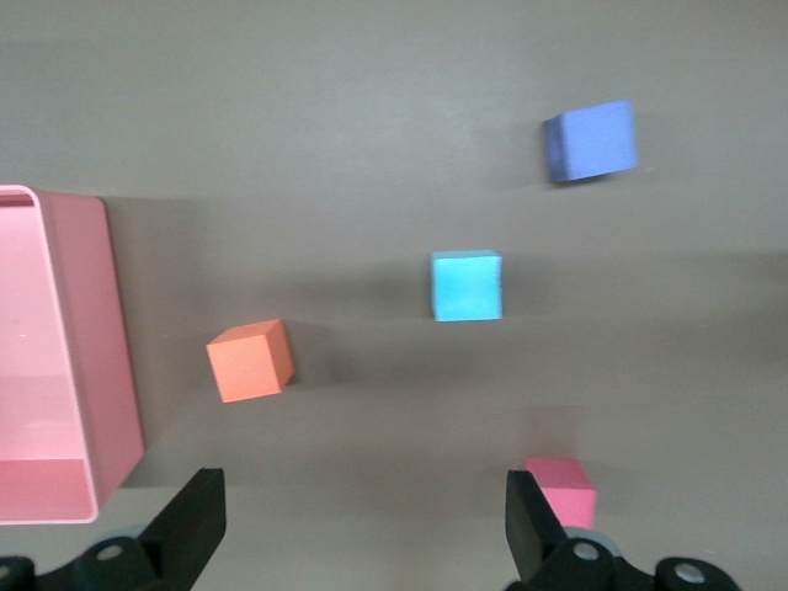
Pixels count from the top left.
Horizontal direction for moving the orange foam cube at pixel <250, 357> to the blue block at pixel <466, 276>? (left/right)
Return JSON. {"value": "right"}
Is the blue block at pixel <466, 276> narrow enough to fit between gripper fingers that open to 0.1 meters? Return JSON. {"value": true}
Pick the blue block at pixel <466, 276> as your reference: is the pink plastic bin at pixel <53, 427> to the left or to the right in the frame? Return JSON. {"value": "left"}
At a 0.15 meters opening, is the orange foam cube at pixel <250, 357> narrow enough for the gripper fingers? Return JSON. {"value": true}
Using the blue block at pixel <466, 276> as the anchor, which vertical direction in the image is the pink plastic bin at pixel <53, 427>? Answer up or down. Return JSON. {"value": "down"}
